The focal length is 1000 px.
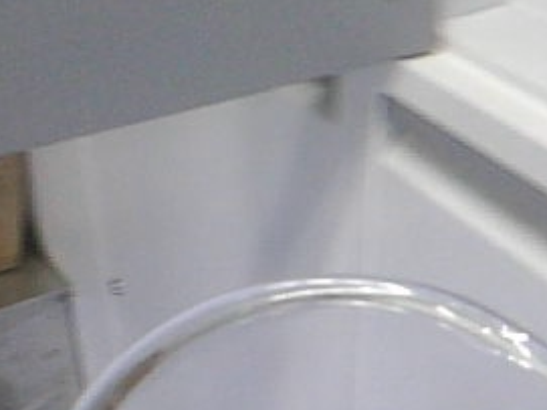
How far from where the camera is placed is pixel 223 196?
79.8 centimetres

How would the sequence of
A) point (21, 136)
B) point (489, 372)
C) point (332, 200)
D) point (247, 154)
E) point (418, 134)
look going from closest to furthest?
point (489, 372)
point (21, 136)
point (418, 134)
point (332, 200)
point (247, 154)

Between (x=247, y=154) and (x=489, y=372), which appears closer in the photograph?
(x=489, y=372)

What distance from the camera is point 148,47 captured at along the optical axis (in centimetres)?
45.4

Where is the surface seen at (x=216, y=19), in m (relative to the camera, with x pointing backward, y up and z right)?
(-0.464, 0.085, -0.026)

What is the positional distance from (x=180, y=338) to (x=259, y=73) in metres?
0.38

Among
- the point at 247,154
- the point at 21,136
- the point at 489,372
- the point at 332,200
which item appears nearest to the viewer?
the point at 489,372

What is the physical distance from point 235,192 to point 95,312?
531mm

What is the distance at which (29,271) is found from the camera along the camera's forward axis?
1340 mm

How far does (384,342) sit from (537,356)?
0.02 metres

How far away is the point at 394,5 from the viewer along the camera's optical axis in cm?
50.8

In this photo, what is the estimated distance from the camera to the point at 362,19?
1.652ft

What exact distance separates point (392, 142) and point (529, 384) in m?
0.47

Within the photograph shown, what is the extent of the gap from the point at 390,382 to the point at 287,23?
37.6cm

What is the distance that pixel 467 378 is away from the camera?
119 mm

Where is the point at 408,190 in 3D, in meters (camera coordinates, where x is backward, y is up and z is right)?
(-0.576, 0.008, 0.078)

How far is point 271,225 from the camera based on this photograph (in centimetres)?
74.1

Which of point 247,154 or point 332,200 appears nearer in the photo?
point 332,200

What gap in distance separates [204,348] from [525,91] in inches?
16.32

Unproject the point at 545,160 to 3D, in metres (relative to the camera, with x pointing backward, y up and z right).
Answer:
(-0.473, 0.021, 0.130)

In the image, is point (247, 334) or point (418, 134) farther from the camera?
point (418, 134)

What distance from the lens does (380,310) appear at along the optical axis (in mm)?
126

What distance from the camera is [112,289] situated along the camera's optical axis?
115.5 centimetres
